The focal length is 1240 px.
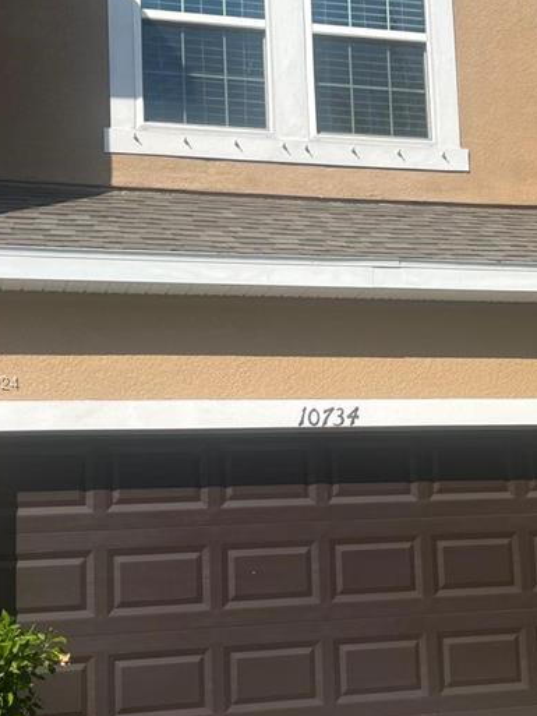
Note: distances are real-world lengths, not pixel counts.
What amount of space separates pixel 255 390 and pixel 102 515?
3.91ft

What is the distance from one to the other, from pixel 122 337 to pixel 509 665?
3279 mm

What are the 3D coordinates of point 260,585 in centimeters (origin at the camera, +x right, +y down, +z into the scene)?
(-5, 141, 774)

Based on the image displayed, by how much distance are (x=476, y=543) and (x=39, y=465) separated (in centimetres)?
284

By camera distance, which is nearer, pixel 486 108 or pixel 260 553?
pixel 260 553

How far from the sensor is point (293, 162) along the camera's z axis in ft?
30.3

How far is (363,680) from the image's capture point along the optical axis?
7778 mm

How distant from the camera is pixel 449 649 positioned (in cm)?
792

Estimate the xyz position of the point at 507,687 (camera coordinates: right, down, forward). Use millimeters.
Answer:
(1555, 2149, 7960)

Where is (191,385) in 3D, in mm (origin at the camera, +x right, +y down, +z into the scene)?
(-455, 170, 7580)

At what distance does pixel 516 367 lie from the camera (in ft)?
26.5

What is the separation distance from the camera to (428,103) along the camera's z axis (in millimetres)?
9576

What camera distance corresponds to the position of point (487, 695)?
7.92 meters

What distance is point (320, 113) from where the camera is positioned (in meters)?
9.38

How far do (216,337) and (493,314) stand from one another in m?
1.84

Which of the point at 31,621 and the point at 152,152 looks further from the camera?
the point at 152,152

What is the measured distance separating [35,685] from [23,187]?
332cm

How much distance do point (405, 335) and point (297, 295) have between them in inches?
31.3

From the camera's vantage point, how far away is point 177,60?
9.23 meters

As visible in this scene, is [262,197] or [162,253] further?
[262,197]

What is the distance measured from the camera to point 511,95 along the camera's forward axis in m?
9.72
